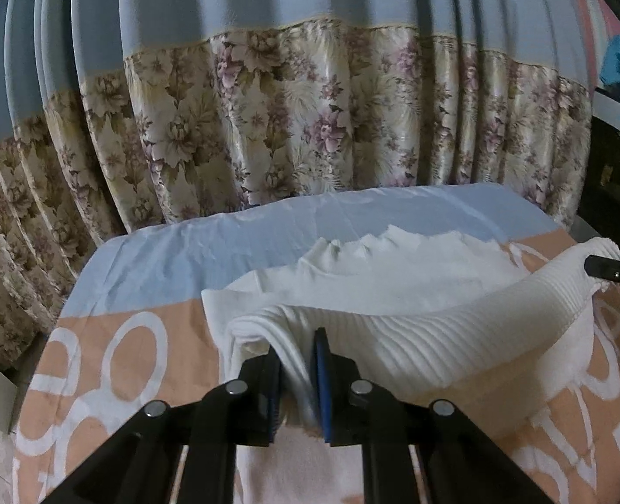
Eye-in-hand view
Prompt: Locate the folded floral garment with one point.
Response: not found

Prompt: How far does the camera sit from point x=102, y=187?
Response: around 0.566 metres

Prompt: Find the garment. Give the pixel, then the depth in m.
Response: x=384, y=280, 0.335 metres

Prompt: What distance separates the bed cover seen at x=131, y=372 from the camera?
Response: around 0.236 metres

